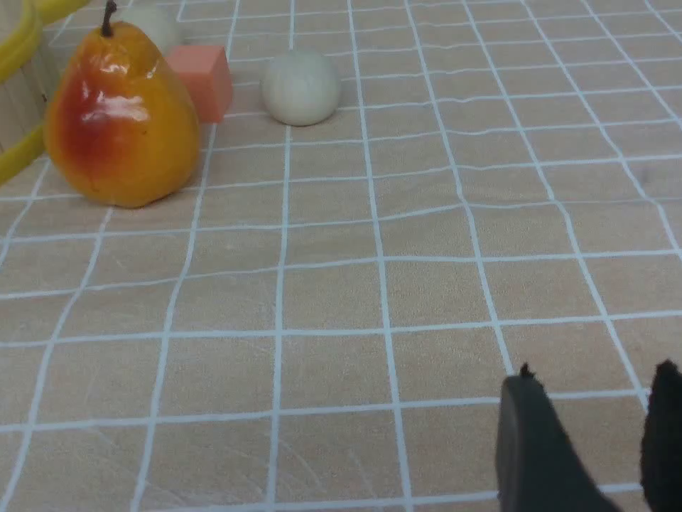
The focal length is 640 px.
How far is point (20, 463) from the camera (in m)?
0.253
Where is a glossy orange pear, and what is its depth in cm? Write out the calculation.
Position in the image: (119, 129)
Edges: (63, 174), (170, 69)
Apparent span = √((170 − 63)² + (174 − 69)²) = 150 px
True span ≈ 7.9 cm
Depth = focal length × true span / apparent span = 640 × 7.9 / 150 = 33.7 cm
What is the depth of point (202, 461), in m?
0.249
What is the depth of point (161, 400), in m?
0.269
